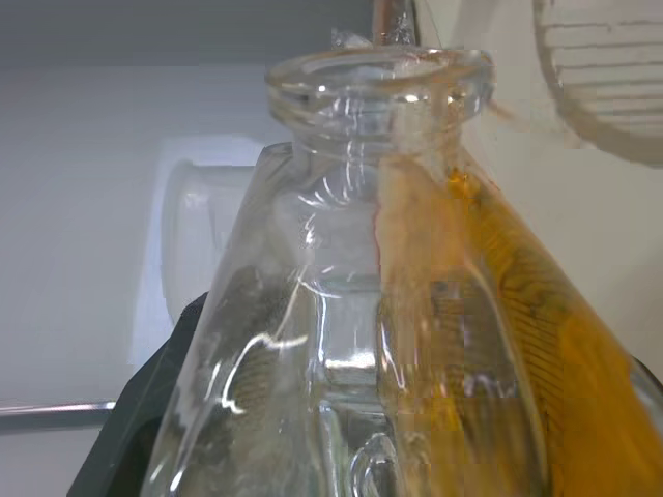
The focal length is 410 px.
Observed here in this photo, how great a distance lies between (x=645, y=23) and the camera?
0.16 m

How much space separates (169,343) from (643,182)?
188 millimetres

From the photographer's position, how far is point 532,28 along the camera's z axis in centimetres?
24.2

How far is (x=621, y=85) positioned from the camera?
17.6cm

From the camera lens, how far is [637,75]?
16.8 centimetres

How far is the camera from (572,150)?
210 millimetres

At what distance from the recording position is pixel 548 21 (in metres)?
0.23

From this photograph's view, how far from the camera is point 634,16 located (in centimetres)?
16.8

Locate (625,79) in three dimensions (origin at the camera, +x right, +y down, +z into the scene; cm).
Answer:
(12.6, -7.2, 17.4)

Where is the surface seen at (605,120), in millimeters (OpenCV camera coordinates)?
(125, -57, 186)

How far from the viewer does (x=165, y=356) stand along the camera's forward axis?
65mm

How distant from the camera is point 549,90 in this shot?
0.746 ft

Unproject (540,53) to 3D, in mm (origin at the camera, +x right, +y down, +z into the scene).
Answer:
(120, -112, 235)
